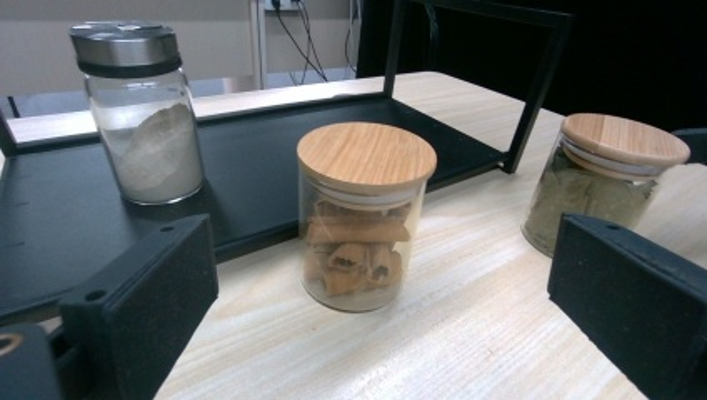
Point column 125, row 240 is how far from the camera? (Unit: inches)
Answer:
Its depth is about 9 in.
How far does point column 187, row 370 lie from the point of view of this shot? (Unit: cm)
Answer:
It's roughly 16 cm from the lens.
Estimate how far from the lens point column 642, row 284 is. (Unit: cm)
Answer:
7 cm from the camera.
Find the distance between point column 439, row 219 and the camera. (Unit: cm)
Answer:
Depth: 28 cm.
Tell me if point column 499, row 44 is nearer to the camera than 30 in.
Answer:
No
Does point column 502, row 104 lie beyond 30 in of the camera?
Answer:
No
